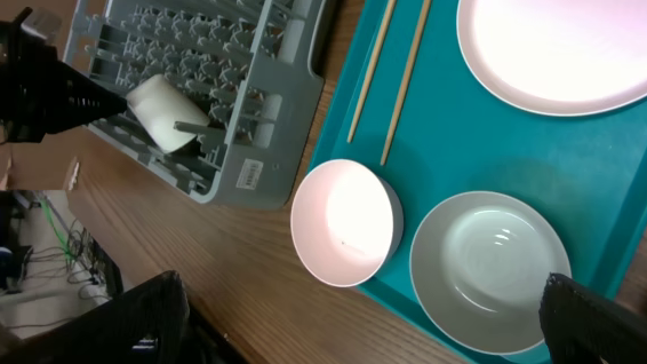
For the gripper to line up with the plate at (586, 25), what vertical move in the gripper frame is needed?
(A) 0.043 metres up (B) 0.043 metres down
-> (A)
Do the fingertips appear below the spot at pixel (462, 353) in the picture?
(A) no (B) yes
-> (A)
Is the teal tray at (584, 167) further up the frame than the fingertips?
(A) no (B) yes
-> (B)
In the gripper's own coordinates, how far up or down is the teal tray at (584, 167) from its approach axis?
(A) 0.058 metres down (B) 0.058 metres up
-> (A)
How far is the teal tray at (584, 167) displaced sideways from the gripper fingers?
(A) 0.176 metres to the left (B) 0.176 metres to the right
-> (B)
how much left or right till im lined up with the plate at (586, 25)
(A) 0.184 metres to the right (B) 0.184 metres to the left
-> (A)
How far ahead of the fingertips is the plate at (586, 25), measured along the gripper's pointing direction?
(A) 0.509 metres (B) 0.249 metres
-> (B)
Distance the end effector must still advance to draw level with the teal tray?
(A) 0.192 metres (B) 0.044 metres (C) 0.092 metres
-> (A)
